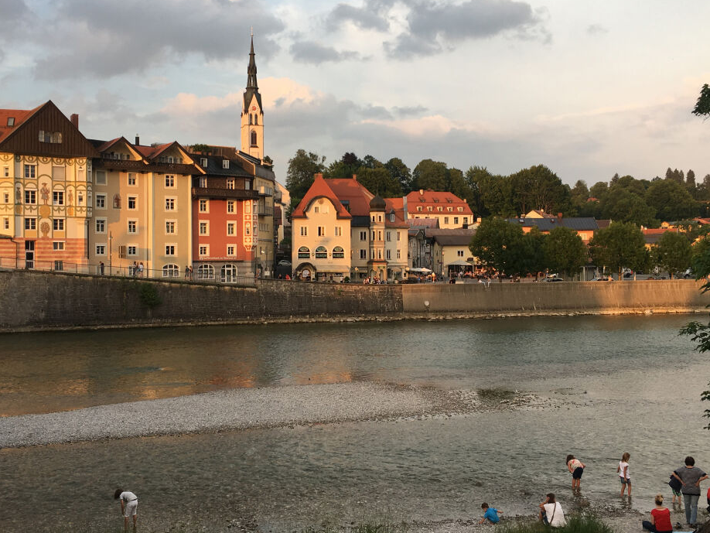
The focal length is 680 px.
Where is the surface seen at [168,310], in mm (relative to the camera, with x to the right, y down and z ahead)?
(-17072, 4039, 61865)

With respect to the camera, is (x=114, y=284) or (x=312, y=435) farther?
(x=114, y=284)

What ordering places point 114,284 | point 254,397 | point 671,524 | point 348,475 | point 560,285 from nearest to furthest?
1. point 671,524
2. point 348,475
3. point 254,397
4. point 114,284
5. point 560,285

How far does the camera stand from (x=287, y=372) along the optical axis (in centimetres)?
4065

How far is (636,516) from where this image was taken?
59.2 ft

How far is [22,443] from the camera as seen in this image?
82.7 ft

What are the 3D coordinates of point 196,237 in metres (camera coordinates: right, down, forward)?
(-16.79, -3.02, 71.08)

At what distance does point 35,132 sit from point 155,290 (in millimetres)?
19016

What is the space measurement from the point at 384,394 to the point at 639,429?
11.9 metres

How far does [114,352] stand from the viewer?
155 feet

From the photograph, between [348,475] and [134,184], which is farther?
[134,184]

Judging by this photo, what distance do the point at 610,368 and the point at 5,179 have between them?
177 feet

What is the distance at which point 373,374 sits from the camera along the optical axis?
40.0 meters

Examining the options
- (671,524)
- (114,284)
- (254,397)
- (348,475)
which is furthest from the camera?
(114,284)

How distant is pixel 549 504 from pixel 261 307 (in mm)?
50487

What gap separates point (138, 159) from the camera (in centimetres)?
6801

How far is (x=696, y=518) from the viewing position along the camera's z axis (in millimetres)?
17348

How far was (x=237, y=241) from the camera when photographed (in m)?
73.0

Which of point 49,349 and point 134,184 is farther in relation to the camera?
point 134,184

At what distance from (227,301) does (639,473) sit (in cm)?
4708

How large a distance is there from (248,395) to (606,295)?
55.8 meters

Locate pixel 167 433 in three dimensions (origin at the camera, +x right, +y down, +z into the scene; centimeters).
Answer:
(-740, 658, 2672)

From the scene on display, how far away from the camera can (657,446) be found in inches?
992
